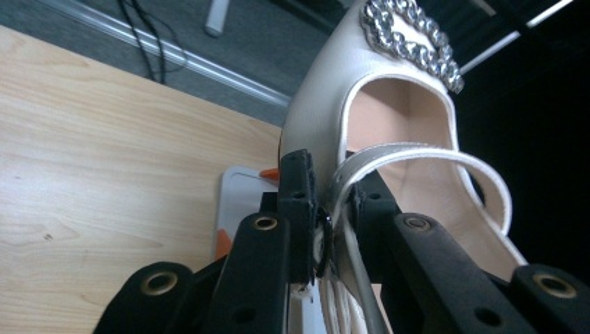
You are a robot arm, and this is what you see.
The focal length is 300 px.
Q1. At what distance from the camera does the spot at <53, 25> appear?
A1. 0.957 metres or so.

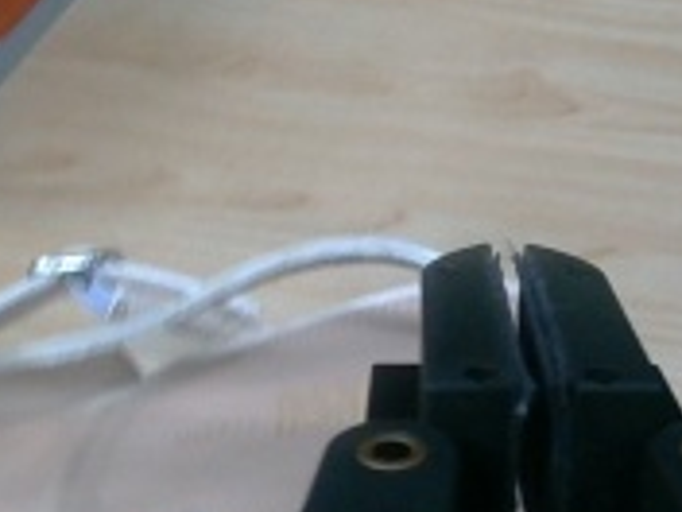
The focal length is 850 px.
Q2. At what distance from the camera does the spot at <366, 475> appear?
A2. 0.069 metres or so.

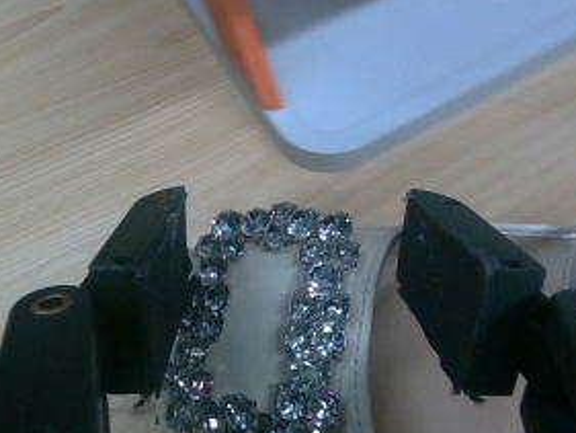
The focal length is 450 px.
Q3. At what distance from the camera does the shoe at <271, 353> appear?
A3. 0.102 metres or so.

